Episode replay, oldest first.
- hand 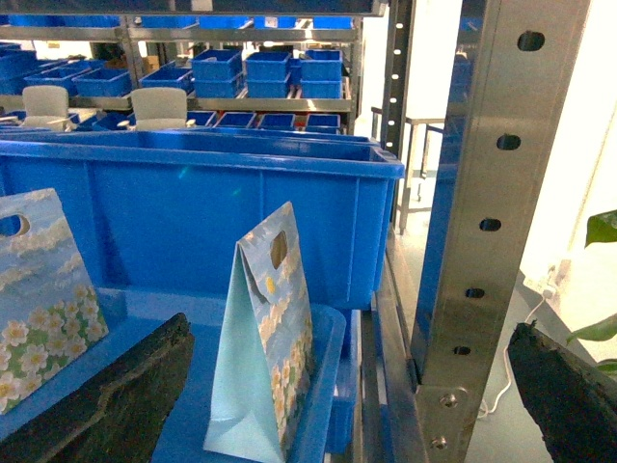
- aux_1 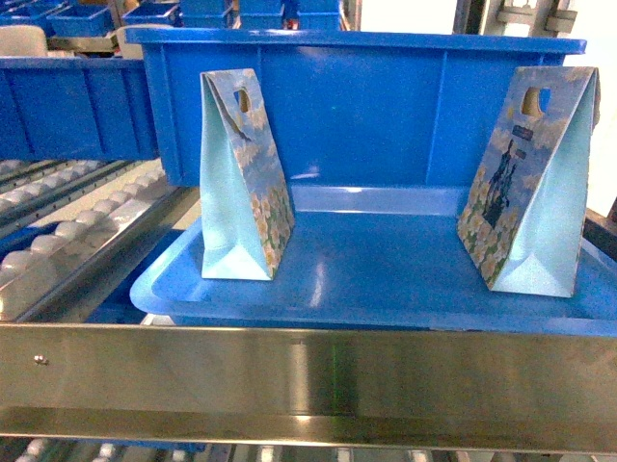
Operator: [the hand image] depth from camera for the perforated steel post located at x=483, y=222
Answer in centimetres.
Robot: Along the camera's viewing axis, the perforated steel post located at x=483, y=222 is 23.1 centimetres out.
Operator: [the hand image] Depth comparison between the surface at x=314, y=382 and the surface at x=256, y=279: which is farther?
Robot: Of the pair the surface at x=314, y=382 and the surface at x=256, y=279, the one farther out is the surface at x=314, y=382.
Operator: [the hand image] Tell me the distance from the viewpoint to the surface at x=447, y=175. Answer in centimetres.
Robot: The distance between the camera and the surface at x=447, y=175 comes out to 24.0 centimetres.
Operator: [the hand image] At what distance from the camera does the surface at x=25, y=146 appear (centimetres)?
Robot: Measured from the camera, the surface at x=25, y=146 is 40.0 centimetres away.
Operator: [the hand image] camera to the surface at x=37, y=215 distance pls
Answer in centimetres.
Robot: Seen from the camera, the surface at x=37, y=215 lies at a depth of 33.7 centimetres.
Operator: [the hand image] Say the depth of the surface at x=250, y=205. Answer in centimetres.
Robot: The surface at x=250, y=205 is at a depth of 40.5 centimetres.
